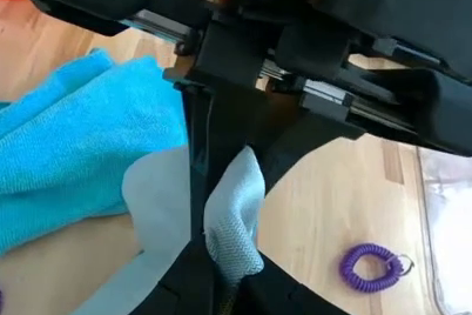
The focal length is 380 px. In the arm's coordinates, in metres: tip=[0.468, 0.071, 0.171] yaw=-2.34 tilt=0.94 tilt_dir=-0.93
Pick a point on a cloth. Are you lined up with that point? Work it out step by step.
Cloth: at (19, 163)
Spot straight below the gripper: (225, 256)
Offset right in the picture ≈ -0.095 m
Offset up in the picture ≈ 0.101 m
Picture right, in the arm's axes = (cos(yaw), sin(yaw)) = (cos(-2.34), sin(-2.34)) = (-0.696, -0.718)
Picture up, in the arm's axes = (-sin(yaw), cos(yaw)) = (0.718, -0.696)
Move = offset right × picture right + offset up × picture up = -0.095 × (-0.696, -0.718) + 0.101 × (0.718, -0.696) = (0.139, -0.002) m
Goal = tip + move = (0.468, 0.071) + (0.139, -0.002) = (0.607, 0.069) m
Length of the move = √(0.139² + (-0.002)²) = 0.139 m
Lined up (within 0.02 m)? 0.139 ≥ 0.02, so no
